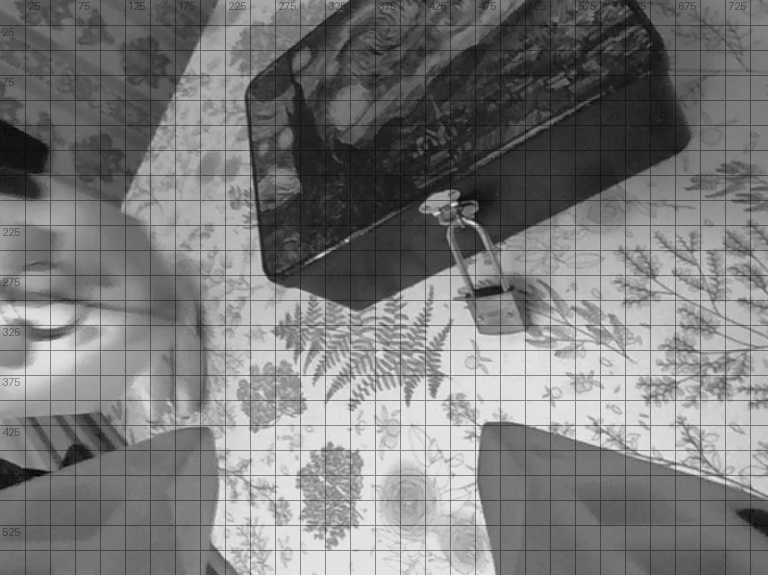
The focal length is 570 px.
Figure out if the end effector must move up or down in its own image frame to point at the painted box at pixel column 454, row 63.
up
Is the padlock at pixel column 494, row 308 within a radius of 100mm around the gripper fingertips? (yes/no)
no
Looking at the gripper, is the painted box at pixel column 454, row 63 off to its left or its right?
right
